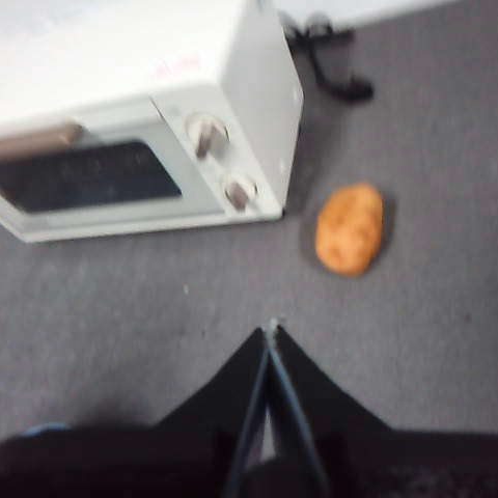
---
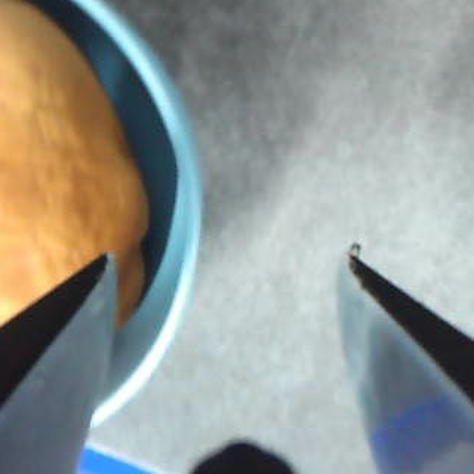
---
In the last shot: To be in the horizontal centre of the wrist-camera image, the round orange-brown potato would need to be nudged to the right.
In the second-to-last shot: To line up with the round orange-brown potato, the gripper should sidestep right.
